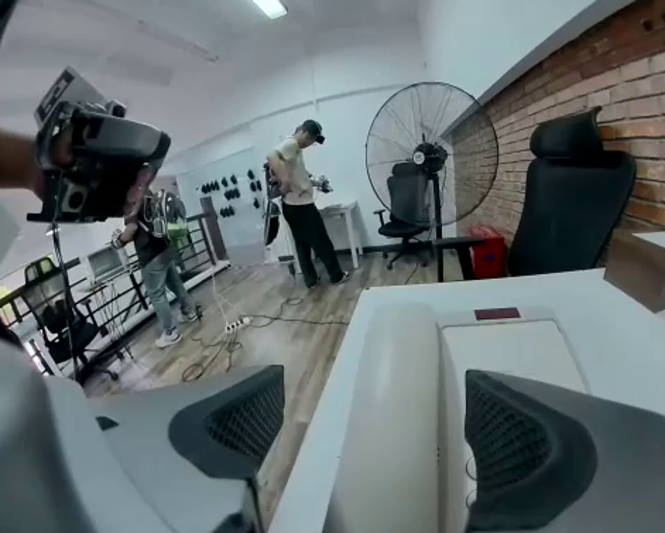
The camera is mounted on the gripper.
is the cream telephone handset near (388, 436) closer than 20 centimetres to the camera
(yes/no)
Yes.
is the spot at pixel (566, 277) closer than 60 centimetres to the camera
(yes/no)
Yes.
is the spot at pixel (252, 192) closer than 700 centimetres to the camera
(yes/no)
Yes.
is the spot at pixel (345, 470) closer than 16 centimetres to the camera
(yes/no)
Yes.
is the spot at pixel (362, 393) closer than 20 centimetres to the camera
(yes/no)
Yes.
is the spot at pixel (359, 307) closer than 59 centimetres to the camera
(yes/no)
Yes.
